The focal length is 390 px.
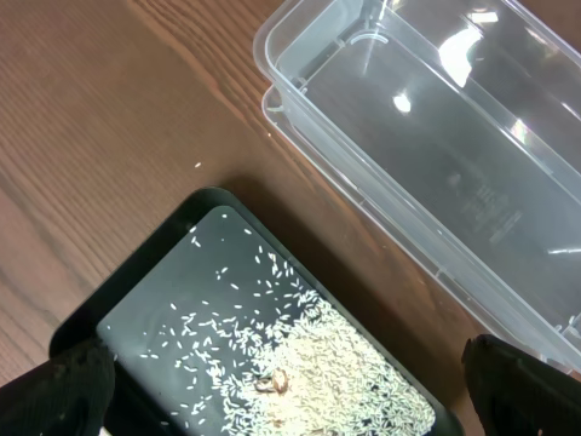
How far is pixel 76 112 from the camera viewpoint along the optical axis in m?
0.343

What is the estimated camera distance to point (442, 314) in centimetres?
31.9

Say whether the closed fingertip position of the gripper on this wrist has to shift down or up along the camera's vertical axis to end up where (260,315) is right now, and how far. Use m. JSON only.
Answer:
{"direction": "down", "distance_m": 0.045}

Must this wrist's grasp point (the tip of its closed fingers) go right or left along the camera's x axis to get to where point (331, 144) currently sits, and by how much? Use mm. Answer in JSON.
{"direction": "right", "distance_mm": 30}

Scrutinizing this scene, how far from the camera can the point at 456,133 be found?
33.0cm

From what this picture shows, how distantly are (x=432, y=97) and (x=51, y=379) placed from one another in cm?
33.6

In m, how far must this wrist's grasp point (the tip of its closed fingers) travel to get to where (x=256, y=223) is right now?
0.233

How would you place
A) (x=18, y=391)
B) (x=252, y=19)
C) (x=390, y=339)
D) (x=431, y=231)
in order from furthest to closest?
(x=252, y=19)
(x=390, y=339)
(x=431, y=231)
(x=18, y=391)

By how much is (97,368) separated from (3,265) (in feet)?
1.053

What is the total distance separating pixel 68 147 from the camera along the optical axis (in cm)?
34.1

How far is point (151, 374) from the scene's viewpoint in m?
0.317

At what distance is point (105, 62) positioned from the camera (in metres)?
0.347

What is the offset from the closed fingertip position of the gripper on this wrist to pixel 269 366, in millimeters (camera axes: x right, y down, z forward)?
(-15, 85, 220)

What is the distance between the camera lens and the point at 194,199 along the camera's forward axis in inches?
12.78

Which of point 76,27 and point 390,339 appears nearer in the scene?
point 390,339

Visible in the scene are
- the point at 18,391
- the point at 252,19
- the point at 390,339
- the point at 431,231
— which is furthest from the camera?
the point at 252,19

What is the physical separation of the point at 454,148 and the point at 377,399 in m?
0.214

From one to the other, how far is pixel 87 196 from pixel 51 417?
11.83 inches

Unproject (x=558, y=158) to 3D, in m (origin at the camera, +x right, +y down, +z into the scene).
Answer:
(0.222, -0.050, 0.326)

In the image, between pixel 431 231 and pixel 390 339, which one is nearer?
pixel 431 231

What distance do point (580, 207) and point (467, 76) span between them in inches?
5.56

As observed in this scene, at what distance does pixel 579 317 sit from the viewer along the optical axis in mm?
313

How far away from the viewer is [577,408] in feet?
0.201

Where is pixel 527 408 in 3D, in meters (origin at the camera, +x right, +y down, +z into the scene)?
(0.044, 0.036, 0.074)

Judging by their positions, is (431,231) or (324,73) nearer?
(431,231)

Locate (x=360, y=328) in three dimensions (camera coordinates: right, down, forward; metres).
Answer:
(0.056, 0.089, 0.315)

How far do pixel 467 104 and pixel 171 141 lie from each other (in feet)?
0.834
